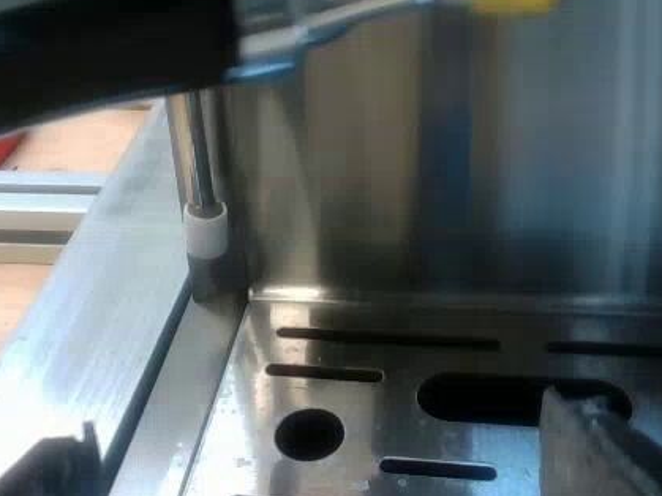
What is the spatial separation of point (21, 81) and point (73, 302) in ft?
0.56

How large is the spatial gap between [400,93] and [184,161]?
6.4 cm

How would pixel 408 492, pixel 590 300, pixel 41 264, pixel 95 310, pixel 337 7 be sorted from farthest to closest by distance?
pixel 41 264
pixel 95 310
pixel 590 300
pixel 408 492
pixel 337 7

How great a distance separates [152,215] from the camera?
361mm

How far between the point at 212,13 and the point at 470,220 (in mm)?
128

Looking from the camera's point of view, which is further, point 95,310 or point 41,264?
point 41,264

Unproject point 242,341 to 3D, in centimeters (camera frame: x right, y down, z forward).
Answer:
(-2.7, 2.9, 29.2)

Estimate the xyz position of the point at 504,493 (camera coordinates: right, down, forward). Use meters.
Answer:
(0.043, 0.061, 0.238)

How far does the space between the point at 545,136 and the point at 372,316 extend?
2.96 inches

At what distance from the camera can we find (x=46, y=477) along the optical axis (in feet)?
0.32

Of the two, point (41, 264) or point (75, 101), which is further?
point (41, 264)

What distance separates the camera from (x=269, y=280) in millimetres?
308

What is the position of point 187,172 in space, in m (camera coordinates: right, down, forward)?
(-0.041, -0.021, 0.277)

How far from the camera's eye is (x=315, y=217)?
0.29 metres

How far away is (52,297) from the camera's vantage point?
328 millimetres

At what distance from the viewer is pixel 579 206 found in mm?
275

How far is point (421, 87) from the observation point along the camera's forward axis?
26.0cm

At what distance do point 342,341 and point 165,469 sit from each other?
0.216 feet

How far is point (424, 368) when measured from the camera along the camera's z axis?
276 mm

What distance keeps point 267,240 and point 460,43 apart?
3.41 inches

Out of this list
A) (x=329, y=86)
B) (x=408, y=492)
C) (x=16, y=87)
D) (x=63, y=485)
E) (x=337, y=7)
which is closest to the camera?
(x=63, y=485)

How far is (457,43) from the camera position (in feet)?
0.83

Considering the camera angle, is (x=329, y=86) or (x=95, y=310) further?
(x=95, y=310)
